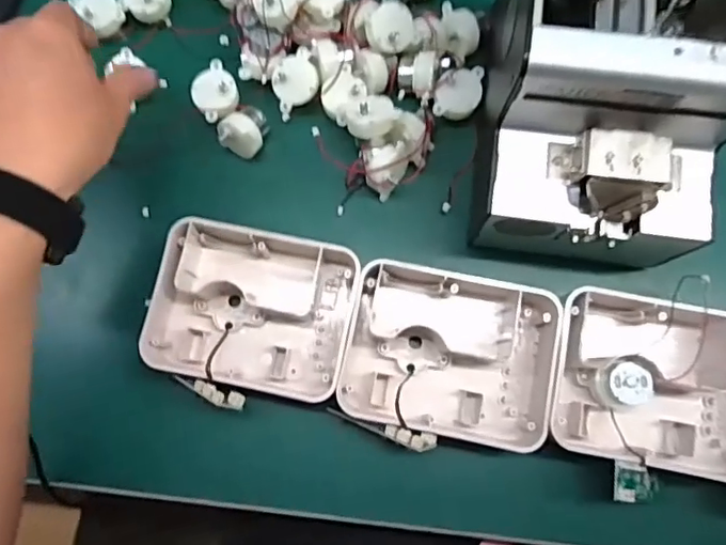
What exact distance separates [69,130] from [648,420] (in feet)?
1.27

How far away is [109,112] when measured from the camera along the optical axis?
0.33 m

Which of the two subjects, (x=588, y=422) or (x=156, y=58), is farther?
(x=156, y=58)

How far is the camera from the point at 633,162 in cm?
33.1

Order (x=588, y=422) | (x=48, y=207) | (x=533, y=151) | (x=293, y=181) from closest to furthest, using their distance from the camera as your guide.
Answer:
1. (x=48, y=207)
2. (x=533, y=151)
3. (x=588, y=422)
4. (x=293, y=181)

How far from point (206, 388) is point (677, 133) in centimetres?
31.9

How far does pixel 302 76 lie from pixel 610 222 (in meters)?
0.23

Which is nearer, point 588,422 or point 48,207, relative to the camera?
point 48,207

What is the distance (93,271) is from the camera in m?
0.43

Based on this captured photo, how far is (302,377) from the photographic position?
40.6 cm

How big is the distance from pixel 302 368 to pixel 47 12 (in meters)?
0.26

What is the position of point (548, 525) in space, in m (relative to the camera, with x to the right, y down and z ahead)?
(0.128, 0.175, 0.430)

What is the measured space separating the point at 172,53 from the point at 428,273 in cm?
26.3

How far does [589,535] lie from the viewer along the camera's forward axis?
1.369 feet

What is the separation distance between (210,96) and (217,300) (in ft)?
0.48

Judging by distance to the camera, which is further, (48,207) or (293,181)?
(293,181)

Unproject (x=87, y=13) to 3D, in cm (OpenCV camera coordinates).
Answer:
(-20.4, -19.1, 43.3)

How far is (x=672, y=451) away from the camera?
392 mm

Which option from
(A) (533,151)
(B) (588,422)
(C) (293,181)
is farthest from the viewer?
(C) (293,181)

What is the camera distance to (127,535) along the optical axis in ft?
2.90

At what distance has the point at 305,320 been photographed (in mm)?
415

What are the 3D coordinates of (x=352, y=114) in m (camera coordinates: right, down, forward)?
(-0.007, -0.107, 0.407)

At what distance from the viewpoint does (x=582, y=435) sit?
0.39 metres
